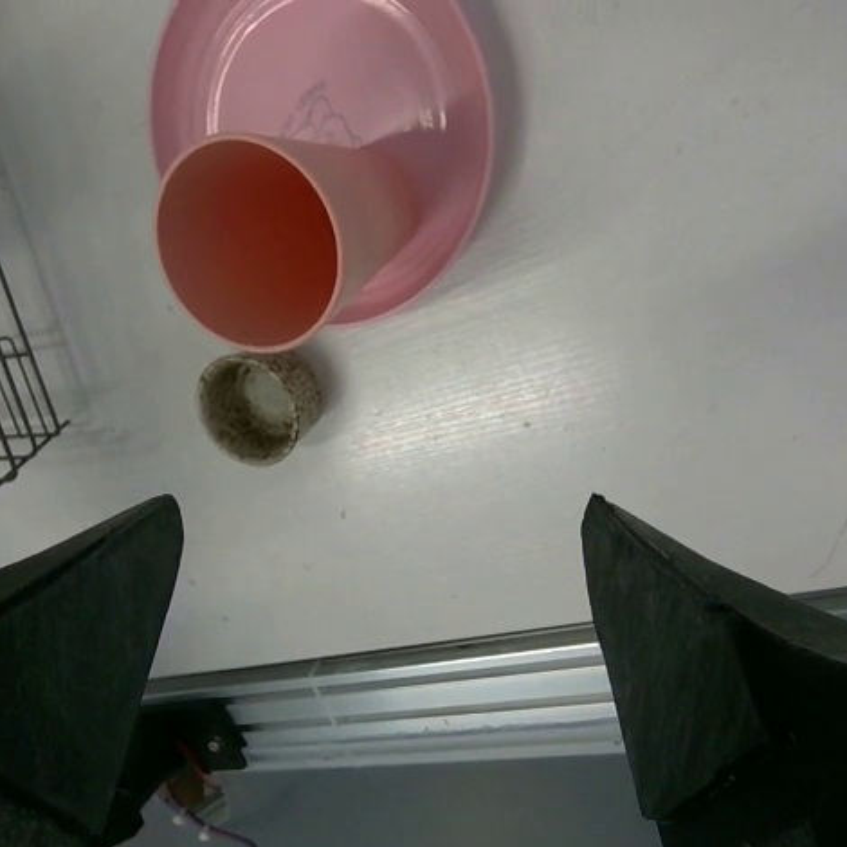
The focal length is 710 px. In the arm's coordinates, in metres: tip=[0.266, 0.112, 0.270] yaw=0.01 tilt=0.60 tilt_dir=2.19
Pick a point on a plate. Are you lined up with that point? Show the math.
Plate: pixel (386, 76)
Where the gripper would land, going straight down: (577, 286)
Error right in the image ≈ -0.104 m
Error up in the image ≈ 0.102 m
Image right, in the arm's axes = (cos(yaw), sin(yaw)) = (cos(0.01), sin(0.01)) = (1.000, 0.010)
Image up, in the arm's axes = (-sin(yaw), cos(yaw)) = (-0.010, 1.000)
Move = error right · image right + error up · image up = -0.104 · (1.000, 0.010) + 0.102 · (-0.010, 1.000) = (-0.105, 0.101) m
Target = tip + move = (0.266, 0.112) + (-0.105, 0.101) = (0.161, 0.213) m
Distance to move = √((-0.105)² + 0.101²) = 0.146 m
Lined up (within 0.02 m)? 0.146 ≥ 0.02, so no
